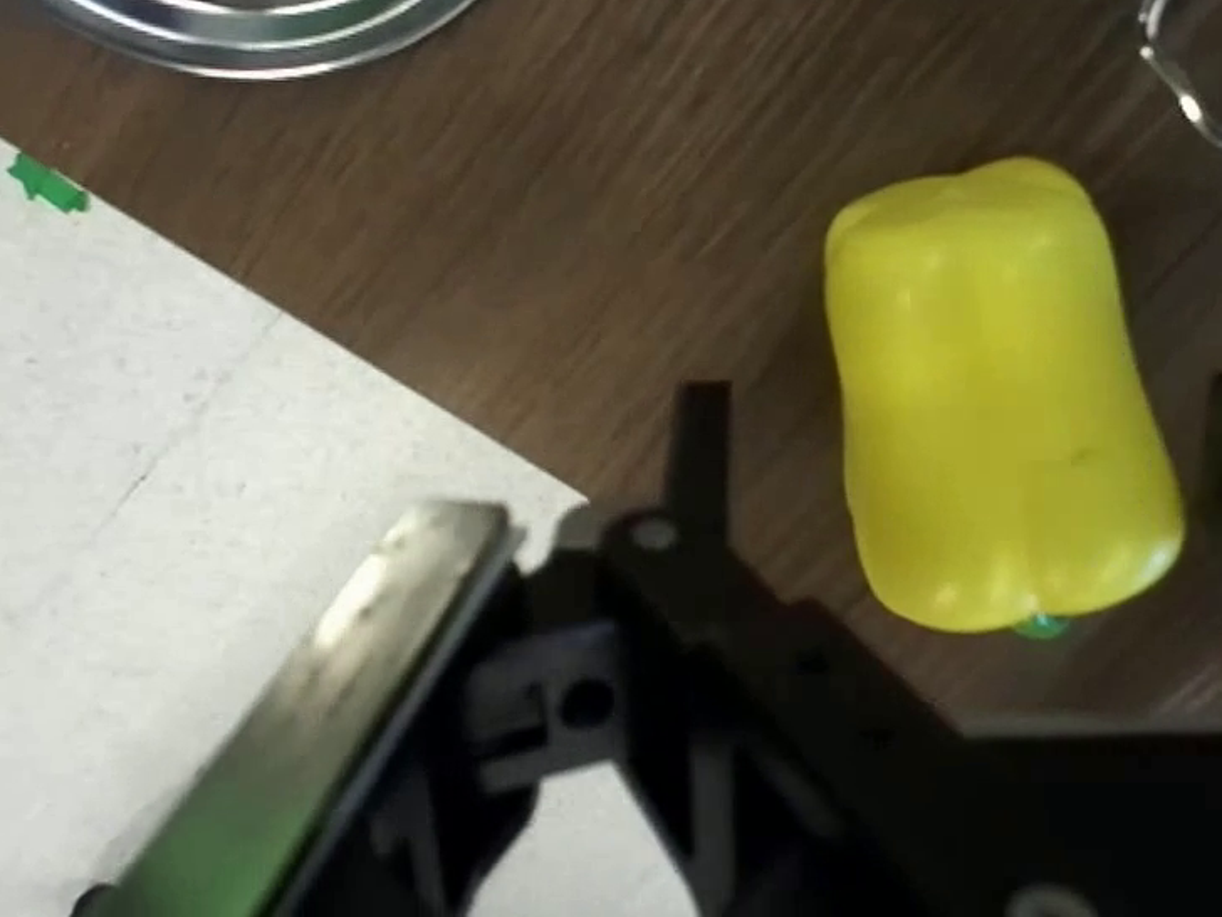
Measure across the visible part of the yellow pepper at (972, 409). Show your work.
Actual size ≈ 4.3 cm
Endpoints: (842, 438), (1138, 373)
Apparent size = √((1138 - 842)² + (438 - 373)²) = 303 px
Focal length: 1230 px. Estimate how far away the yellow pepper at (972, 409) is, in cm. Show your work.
Distance from the camera = focal length · actual size / apparent size = 1230 · 4.3 / 303 = 17.5 cm
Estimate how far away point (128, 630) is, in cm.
107.1
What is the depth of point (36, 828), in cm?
116.6
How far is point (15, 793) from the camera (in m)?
1.146
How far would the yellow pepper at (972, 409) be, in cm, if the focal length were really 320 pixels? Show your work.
Distance from the camera = focal length · actual size / apparent size = 320 · 4.3 / 303 = 4.5 cm
